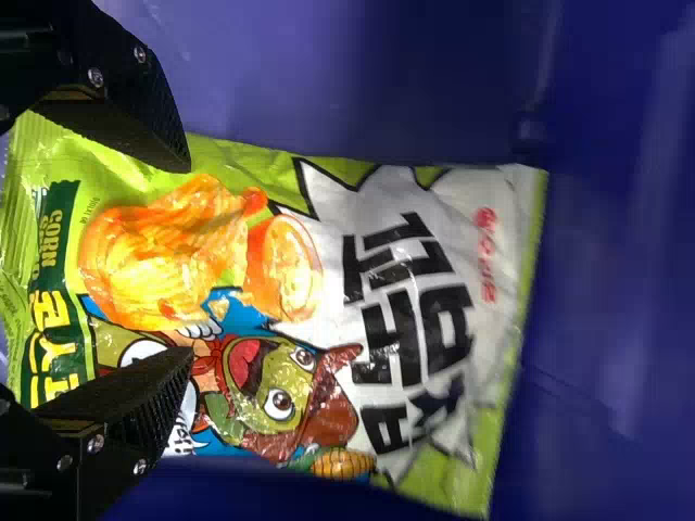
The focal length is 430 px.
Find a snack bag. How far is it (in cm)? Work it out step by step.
Position in the image: (345, 295)
Edge pixels: (229, 454), (281, 152)
Apparent size = sqrt((281 - 229)^2 + (454 - 152)^2) = 306 px
True size: about 14.1 cm
Depth = focal length * true size / apparent size = 430 * 14.1 / 306 = 19.8 cm
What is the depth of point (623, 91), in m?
0.176
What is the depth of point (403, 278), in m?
0.189
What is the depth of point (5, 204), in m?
0.188
